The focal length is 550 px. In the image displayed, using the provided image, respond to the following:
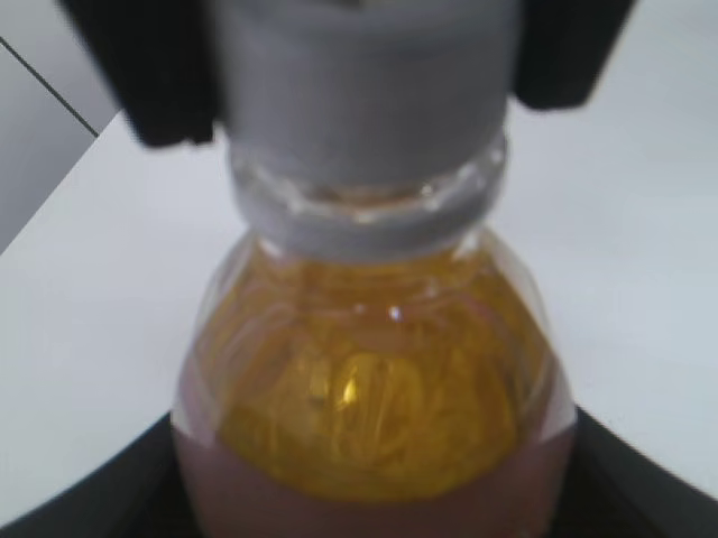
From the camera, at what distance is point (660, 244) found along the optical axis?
0.262 m

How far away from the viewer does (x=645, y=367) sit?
0.233 metres

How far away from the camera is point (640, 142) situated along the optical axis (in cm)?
29.8

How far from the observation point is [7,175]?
0.502 meters

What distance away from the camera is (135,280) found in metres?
0.357

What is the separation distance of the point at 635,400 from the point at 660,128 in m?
0.155

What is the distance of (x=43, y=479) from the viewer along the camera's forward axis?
0.294 m

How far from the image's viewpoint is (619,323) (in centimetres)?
24.6

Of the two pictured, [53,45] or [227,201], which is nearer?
[227,201]

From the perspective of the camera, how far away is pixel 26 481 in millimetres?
298

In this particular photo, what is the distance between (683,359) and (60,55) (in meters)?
0.558

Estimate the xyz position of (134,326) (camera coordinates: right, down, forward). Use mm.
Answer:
(-136, 46, 335)

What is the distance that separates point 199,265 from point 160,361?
0.209 ft

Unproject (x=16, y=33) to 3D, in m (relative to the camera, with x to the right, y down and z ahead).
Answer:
(-0.303, -0.192, 0.491)

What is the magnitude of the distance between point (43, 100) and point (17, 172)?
0.072 metres

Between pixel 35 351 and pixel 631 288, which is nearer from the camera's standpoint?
pixel 631 288

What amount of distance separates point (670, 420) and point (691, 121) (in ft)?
0.543

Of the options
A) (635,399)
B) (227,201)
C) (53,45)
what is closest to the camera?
(635,399)

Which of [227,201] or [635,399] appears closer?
[635,399]

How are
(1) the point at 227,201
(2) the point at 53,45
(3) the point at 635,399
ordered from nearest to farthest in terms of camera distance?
1. (3) the point at 635,399
2. (1) the point at 227,201
3. (2) the point at 53,45

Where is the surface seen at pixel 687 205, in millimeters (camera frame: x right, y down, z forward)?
(158, -22, 269)

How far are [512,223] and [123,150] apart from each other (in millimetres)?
320

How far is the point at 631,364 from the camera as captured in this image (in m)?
0.235
